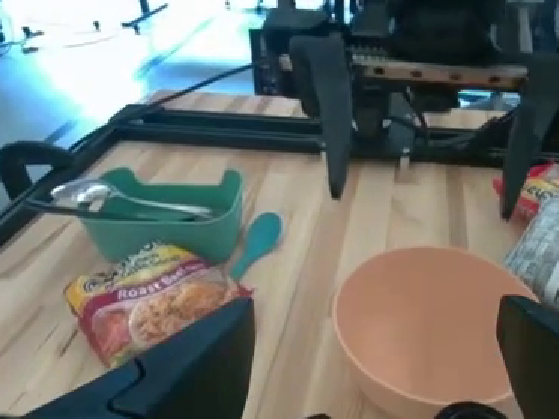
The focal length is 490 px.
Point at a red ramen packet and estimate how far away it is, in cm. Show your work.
Position in the image: (135, 302)
Opposite edges: (81, 330), (205, 262)
Size in pixels = sqrt((205 - 81)^2 + (330 - 262)^2) = 141 px
Actual size ≈ 11.1 cm
Distance = focal length * actual size / size in pixels = 490 * 11.1 / 141 = 38.6 cm
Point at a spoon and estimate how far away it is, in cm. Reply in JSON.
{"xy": [83, 191], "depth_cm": 48.7}
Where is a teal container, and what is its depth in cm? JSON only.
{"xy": [119, 236], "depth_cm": 46.0}
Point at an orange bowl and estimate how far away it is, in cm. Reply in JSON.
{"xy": [420, 296], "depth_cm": 41.2}
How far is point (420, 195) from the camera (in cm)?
59.4
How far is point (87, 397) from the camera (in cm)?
6.2
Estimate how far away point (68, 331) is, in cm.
42.2
